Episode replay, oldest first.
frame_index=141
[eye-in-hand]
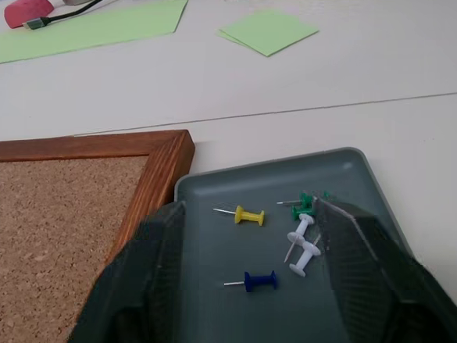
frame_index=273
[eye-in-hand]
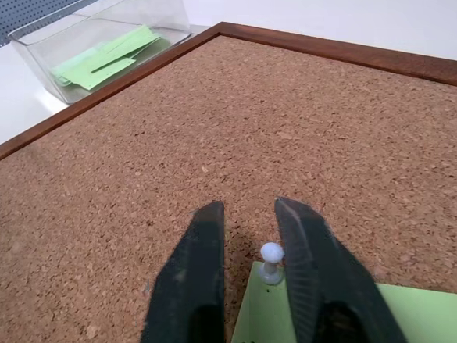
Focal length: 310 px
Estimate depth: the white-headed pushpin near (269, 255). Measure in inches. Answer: 3.4 inches
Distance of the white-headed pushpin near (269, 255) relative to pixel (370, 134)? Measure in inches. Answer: 3.1 inches
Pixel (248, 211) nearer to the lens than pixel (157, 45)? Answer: yes
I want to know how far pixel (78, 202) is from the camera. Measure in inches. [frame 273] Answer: 5.7 inches
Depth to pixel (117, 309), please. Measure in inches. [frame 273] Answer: 4.0 inches
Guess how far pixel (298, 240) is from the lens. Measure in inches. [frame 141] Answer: 5.6 inches
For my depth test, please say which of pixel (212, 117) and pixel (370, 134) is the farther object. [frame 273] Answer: pixel (212, 117)
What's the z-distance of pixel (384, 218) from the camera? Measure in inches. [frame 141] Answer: 5.4 inches
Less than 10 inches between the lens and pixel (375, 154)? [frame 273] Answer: yes
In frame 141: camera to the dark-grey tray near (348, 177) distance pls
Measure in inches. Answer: 6.3 inches
